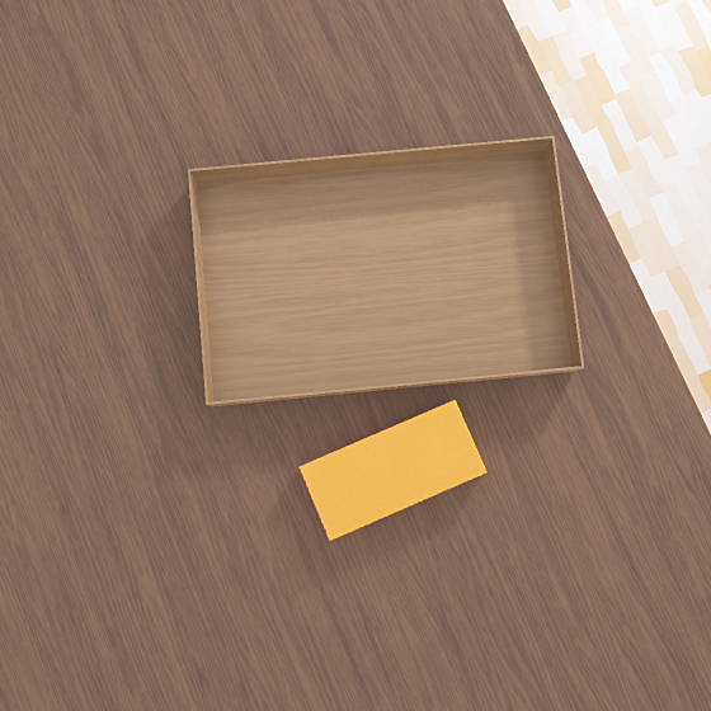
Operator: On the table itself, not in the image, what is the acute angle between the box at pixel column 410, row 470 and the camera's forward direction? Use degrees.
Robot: Around 62 deg
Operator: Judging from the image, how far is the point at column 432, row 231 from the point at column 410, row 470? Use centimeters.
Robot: Around 23 cm
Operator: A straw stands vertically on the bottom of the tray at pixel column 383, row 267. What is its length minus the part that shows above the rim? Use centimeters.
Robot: Around 3 cm
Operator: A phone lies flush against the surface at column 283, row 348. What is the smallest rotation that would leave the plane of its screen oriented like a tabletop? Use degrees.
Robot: Around 0 deg
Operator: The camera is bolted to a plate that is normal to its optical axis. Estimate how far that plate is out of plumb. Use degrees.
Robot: Around 83 deg
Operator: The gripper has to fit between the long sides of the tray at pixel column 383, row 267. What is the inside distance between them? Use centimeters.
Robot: Around 21 cm
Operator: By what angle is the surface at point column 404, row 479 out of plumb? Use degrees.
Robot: Around 90 deg
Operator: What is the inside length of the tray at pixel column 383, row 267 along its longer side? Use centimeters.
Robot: Around 34 cm
